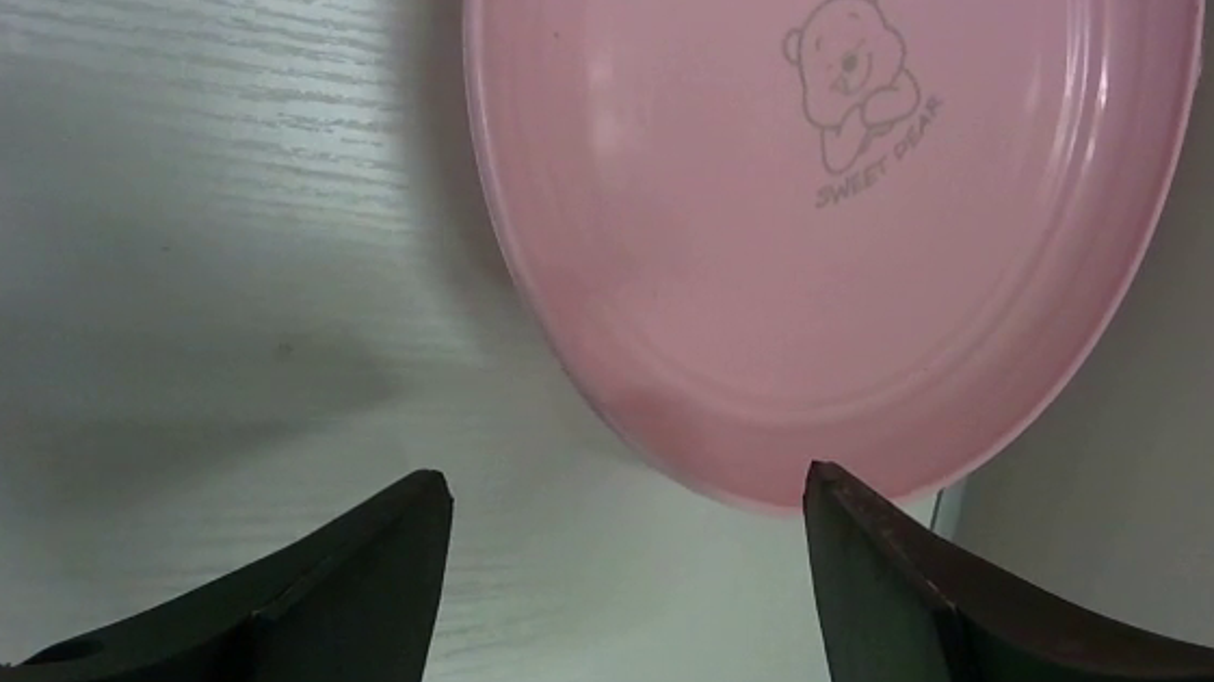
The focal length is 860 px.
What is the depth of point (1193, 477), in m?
0.24
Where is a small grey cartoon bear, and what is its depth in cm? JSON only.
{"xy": [860, 92], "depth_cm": 20.6}
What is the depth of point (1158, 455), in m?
0.25
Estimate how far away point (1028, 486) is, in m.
0.28
